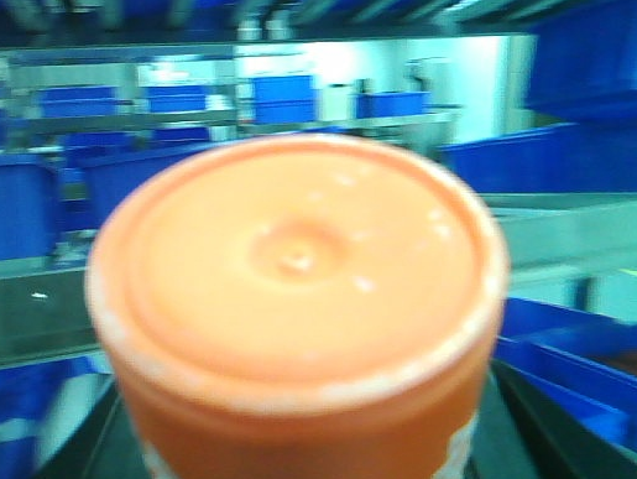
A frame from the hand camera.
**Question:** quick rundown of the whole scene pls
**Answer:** A round orange part fills the middle of the view, very close to the camera, with dark gripper fingers at the bottom edge. Behind it are blurry metal shelves holding blue bins, and more blue bins are off to the right.

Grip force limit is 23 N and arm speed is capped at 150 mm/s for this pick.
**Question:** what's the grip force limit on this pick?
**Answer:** 23 N

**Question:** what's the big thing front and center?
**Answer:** orange cylinder with a dimpled top

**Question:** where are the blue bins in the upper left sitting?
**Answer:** They're on the metal shelves in the background.

**Question:** what is distance between the orange capacitor at 296,331 and the spot at pixel 145,462
[inches]
**Answer:** Approximately 1.4 inches.

**Question:** Depth order question: does the spot at pixel 157,306 come after the spot at pixel 10,355 going away from the camera? Answer yes or no.
**Answer:** No.

**Question:** Give me the range from the camera to the orange capacitor at 296,331. [inches]
**Answer:** Approximately 2.7 inches.

